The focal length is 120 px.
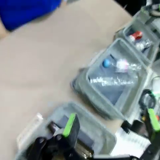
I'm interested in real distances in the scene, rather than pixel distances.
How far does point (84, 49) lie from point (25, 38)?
25.0 centimetres

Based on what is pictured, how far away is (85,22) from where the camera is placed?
57.1 cm

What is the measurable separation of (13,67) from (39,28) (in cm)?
20.5

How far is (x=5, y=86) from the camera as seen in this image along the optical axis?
0.35 metres

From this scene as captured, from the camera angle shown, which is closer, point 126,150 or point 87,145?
point 87,145

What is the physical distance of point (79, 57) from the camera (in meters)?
0.49

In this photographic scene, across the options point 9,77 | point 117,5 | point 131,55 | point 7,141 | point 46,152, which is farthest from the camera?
point 117,5

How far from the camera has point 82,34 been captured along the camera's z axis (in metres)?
0.54

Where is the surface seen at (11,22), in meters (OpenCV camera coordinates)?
(-0.296, -0.242, 0.417)

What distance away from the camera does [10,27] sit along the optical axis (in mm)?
436

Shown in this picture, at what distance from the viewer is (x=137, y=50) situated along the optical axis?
1.713 feet

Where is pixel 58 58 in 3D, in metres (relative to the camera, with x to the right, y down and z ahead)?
(-0.083, -0.081, 0.455)

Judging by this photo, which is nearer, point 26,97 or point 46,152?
point 46,152

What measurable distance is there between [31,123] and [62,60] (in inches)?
9.91

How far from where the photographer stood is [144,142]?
63.6cm

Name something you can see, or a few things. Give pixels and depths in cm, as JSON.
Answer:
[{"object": "silver can", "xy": [144, 44], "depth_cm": 61.7}, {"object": "red can", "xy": [136, 35], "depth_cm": 60.8}]

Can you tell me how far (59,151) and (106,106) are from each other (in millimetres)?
301

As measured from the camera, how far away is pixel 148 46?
25.65 inches
